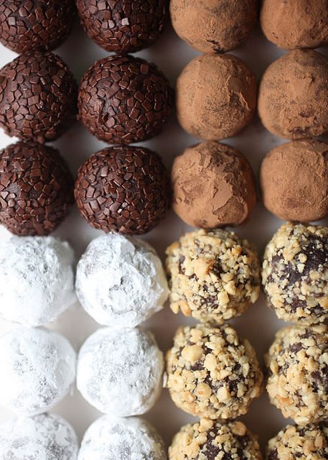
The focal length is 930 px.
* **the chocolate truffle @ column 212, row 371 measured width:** 0.03 m.
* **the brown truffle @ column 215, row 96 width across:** 0.03 m.
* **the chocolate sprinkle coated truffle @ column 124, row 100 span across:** 0.03 m.
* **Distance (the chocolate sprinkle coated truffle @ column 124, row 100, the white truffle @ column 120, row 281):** 0.06 m.
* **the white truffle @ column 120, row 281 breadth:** 0.03 m.
